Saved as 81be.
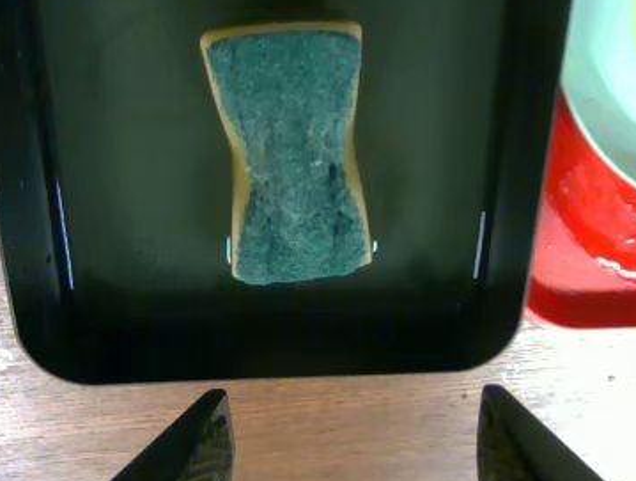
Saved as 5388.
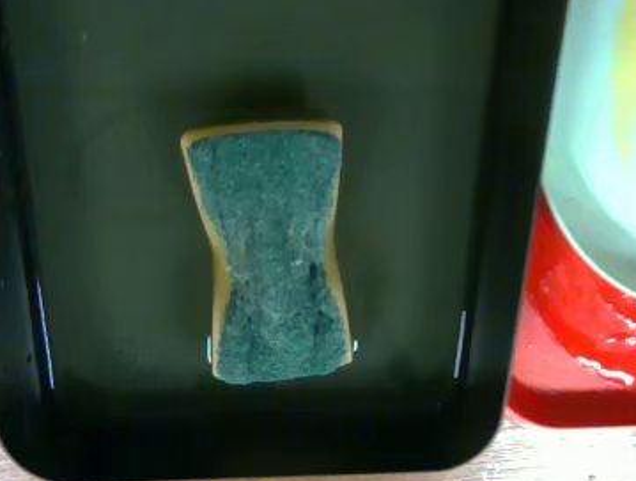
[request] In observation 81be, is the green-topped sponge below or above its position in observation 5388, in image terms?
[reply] Above.
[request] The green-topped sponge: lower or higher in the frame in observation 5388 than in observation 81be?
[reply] Lower.
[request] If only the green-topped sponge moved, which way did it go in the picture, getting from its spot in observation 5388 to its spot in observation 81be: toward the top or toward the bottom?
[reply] Toward the top.
